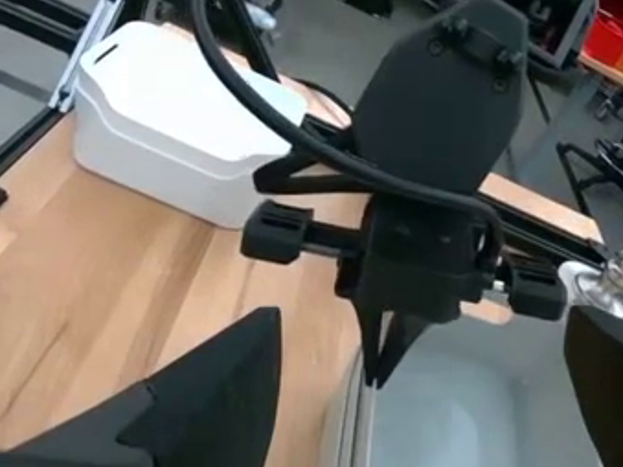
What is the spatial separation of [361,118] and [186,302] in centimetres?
31.6

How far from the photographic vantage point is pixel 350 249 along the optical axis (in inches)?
12.62

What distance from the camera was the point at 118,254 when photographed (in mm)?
512

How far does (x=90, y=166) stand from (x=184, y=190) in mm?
88

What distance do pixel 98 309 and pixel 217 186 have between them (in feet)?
0.51

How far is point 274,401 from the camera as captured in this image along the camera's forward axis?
0.10 meters

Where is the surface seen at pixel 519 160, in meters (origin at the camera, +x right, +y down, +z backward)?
(1.126, -0.393, -3.113)

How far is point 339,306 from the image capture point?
0.56m

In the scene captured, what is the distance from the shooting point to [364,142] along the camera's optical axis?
230 millimetres

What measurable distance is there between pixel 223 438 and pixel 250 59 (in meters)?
0.63

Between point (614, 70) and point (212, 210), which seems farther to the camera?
point (614, 70)

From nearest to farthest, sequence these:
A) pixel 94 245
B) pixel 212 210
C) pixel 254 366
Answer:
1. pixel 254 366
2. pixel 94 245
3. pixel 212 210

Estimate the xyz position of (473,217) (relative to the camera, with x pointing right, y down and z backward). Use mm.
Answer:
(74, -7, -264)

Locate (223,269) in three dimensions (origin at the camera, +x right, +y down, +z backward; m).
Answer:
(-0.078, 0.032, -0.545)

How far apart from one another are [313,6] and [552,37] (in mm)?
3563

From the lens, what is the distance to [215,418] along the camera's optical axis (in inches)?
2.89

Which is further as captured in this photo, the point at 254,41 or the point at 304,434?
the point at 254,41

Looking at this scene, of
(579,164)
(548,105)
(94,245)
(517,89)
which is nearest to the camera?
(517,89)

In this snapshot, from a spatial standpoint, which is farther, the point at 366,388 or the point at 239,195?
the point at 239,195

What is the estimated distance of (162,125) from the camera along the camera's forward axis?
52.5 cm

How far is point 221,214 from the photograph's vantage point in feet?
1.88

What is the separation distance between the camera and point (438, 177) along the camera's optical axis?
0.757 ft

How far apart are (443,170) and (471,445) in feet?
1.05
